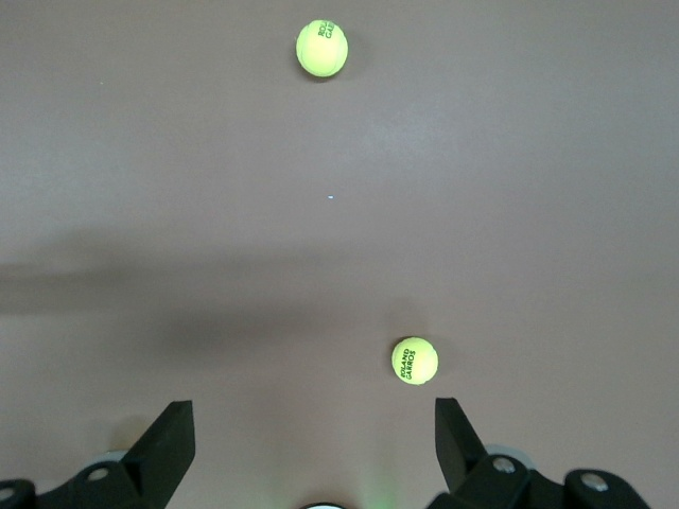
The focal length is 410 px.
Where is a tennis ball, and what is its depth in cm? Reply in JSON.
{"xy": [321, 41], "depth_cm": 52.1}
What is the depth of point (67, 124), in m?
0.592
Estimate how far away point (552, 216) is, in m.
0.615
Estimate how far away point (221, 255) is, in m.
0.626
